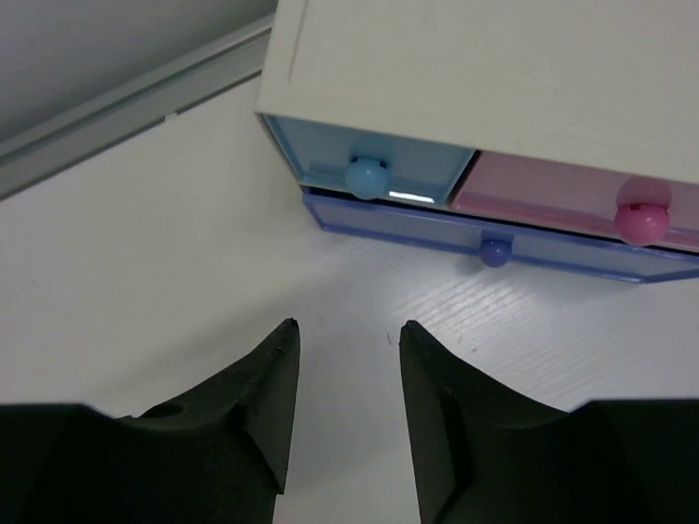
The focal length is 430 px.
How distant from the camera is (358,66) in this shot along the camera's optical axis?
14.3 centimetres

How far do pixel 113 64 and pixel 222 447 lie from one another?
367mm

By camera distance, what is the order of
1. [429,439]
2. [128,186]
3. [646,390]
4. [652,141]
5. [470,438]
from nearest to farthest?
[470,438] < [429,439] < [652,141] < [646,390] < [128,186]

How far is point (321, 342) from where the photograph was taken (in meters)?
0.29

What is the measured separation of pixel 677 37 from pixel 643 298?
195 millimetres

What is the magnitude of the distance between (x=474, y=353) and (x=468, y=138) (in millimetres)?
182

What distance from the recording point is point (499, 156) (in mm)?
146

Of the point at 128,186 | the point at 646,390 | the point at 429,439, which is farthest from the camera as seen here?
the point at 128,186

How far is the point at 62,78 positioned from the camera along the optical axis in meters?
0.32

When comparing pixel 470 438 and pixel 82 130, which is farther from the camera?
pixel 82 130

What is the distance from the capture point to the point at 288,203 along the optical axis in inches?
12.00

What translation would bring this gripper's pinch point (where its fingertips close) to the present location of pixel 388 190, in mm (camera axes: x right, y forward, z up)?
(17, 53, 58)

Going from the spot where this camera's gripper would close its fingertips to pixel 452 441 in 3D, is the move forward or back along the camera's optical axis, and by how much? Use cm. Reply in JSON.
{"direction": "back", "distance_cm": 7.7}

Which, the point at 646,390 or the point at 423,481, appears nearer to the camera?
the point at 423,481

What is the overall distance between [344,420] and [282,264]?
11.3 centimetres

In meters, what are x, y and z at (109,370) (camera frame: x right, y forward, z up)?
(-0.170, 0.293, -0.071)

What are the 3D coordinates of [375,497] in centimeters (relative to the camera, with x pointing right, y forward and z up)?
(1.1, 27.5, -14.8)

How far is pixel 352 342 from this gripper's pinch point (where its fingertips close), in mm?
144

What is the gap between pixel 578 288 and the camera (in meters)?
0.29

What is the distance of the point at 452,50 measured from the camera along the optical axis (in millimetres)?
143

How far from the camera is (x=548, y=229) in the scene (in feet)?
0.72

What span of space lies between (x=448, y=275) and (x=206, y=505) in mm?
249

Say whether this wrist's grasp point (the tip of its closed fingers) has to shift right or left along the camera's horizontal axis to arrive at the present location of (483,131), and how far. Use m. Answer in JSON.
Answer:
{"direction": "right", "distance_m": 0.044}

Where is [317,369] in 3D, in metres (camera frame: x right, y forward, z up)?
(-0.027, 0.288, -0.068)

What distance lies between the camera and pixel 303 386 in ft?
0.94

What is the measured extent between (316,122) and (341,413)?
0.20 meters
